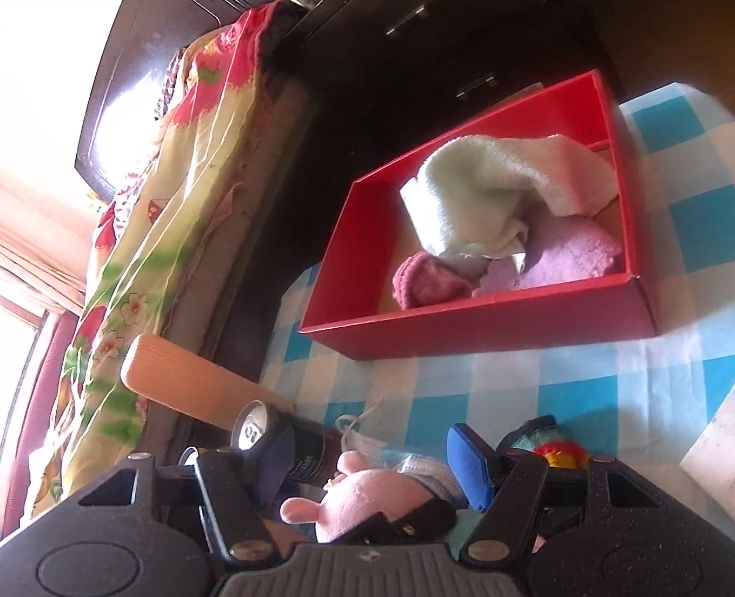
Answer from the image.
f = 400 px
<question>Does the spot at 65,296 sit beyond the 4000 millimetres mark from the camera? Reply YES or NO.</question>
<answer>NO</answer>
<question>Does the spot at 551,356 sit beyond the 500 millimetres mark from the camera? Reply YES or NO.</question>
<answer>NO</answer>
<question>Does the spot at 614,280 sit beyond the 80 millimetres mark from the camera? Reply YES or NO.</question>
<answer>YES</answer>
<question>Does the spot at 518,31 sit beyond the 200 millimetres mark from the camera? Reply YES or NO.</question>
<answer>YES</answer>
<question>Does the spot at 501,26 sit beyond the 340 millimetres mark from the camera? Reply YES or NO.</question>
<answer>YES</answer>
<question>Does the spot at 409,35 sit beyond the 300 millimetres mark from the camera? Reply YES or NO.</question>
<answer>YES</answer>
